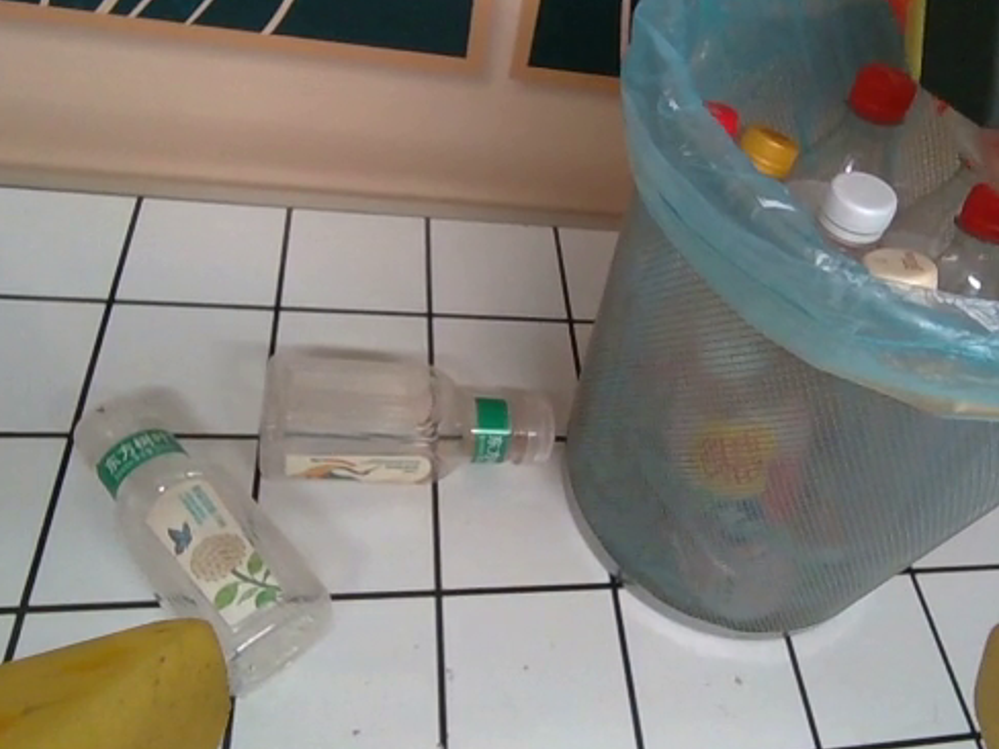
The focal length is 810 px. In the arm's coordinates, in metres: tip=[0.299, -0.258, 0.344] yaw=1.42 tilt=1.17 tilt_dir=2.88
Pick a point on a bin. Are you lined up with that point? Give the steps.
Bin: at (758, 465)
Spot straight below the gripper: below the image
Error right in the image: about 0.113 m
Error up in the image: about 0.148 m
Image right, in the arm's axes = (cos(yaw), sin(yaw)) = (cos(1.42), sin(1.42)) = (0.150, 0.989)
Image up, in the arm's axes = (-sin(yaw), cos(yaw)) = (-0.989, 0.150)
Move = error right * image right + error up * image up = 0.113 * (0.150, 0.989) + 0.148 * (-0.989, 0.150) = (-0.129, 0.134) m
Target = tip + move = (0.299, -0.258) + (-0.129, 0.134) = (0.170, -0.124) m
Length of the move = sqrt((-0.129)^2 + 0.134^2) = 0.186 m
Lined up (within 0.02 m)? 0.186 >= 0.02, so no
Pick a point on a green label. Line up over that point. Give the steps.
Green label: at (140, 459)
Spot straight below the gripper: below the image
Error right in the image: about -0.156 m
Error up in the image: about 0.186 m
Image right, in the arm's axes = (cos(yaw), sin(yaw)) = (cos(1.42), sin(1.42)) = (0.150, 0.989)
Image up, in the arm's axes = (-sin(yaw), cos(yaw)) = (-0.989, 0.150)
Move = error right * image right + error up * image up = -0.156 * (0.150, 0.989) + 0.186 * (-0.989, 0.150) = (-0.207, -0.126) m
Target = tip + move = (0.299, -0.258) + (-0.207, -0.126) = (0.092, -0.384) m
Length of the move = sqrt((-0.207)^2 + (-0.126)^2) = 0.242 m
Already lined up (within 0.02 m)? 0.242 >= 0.02, so no
